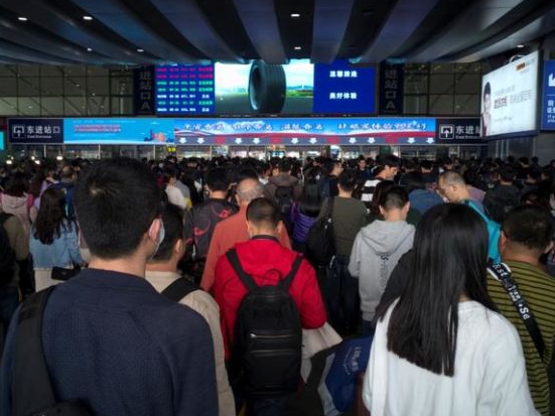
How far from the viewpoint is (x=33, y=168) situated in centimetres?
993

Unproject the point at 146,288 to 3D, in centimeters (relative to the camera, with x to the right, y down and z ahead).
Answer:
(-33, 20, 148)

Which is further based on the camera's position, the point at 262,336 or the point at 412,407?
the point at 262,336

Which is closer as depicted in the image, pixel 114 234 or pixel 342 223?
pixel 114 234

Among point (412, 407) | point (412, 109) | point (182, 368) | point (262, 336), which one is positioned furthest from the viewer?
point (412, 109)

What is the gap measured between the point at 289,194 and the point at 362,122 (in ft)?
41.9

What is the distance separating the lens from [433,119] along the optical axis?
841 inches

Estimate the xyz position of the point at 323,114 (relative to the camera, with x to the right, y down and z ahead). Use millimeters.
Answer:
(1618, -3287, 21133)

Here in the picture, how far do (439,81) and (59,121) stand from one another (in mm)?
16899

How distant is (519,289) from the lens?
2.58 meters

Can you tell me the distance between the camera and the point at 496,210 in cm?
546

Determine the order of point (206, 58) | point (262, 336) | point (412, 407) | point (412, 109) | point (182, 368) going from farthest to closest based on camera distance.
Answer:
point (412, 109)
point (206, 58)
point (262, 336)
point (412, 407)
point (182, 368)

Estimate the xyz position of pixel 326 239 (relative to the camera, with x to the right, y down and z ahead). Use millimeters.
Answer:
(537, 342, 6532)

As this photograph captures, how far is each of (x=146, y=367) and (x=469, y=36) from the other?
16.3 metres

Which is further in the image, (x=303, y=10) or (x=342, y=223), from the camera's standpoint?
(x=303, y=10)

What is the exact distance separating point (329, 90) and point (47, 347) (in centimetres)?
1971

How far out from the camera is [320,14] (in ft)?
44.2

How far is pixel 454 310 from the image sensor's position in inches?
76.0

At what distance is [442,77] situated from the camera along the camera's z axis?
2801 cm

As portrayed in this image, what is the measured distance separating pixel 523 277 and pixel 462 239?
0.81 m

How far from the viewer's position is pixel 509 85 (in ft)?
53.3

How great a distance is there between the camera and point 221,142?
2155 cm

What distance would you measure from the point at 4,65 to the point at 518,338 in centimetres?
3072
